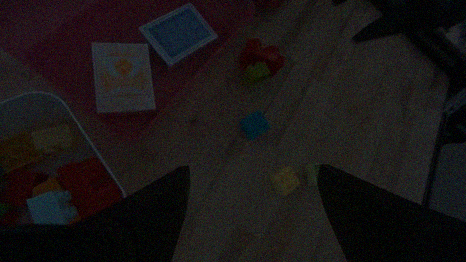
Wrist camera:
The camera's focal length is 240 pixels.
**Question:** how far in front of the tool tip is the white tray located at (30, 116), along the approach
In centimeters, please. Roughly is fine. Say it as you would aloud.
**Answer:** Twelve centimetres

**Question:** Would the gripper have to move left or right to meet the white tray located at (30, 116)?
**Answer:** Left

